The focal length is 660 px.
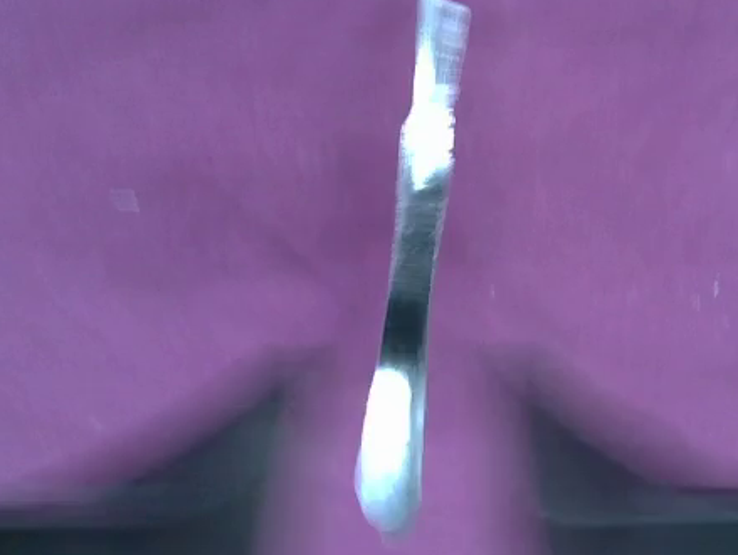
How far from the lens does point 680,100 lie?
0.575 ft

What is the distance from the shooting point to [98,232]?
202 millimetres

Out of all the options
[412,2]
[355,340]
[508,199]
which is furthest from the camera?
[355,340]

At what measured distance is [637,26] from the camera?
16.7cm

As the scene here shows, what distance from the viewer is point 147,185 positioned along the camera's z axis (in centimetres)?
19.5

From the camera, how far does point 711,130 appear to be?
17.9cm

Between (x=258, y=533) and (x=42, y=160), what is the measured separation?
17.0cm

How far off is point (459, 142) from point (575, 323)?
0.072m

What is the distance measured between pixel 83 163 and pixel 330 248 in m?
0.073

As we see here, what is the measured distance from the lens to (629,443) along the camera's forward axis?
228 millimetres

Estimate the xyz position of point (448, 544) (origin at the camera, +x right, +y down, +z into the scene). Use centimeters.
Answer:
(3.0, 10.0, 25.0)

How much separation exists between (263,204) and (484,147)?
6.7 cm

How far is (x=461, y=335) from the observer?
0.693ft

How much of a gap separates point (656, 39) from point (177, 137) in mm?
136

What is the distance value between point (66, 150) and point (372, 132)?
0.282 feet

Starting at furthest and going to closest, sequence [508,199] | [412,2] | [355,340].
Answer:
1. [355,340]
2. [508,199]
3. [412,2]

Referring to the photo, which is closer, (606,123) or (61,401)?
(606,123)

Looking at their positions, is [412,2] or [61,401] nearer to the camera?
[412,2]

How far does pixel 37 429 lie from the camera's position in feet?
0.768

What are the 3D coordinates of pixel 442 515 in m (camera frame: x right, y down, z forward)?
(0.028, 0.087, 0.243)

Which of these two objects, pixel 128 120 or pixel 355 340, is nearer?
pixel 128 120

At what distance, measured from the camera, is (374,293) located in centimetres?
20.6

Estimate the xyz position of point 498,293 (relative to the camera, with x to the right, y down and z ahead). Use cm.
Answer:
(4.1, 0.5, 20.5)
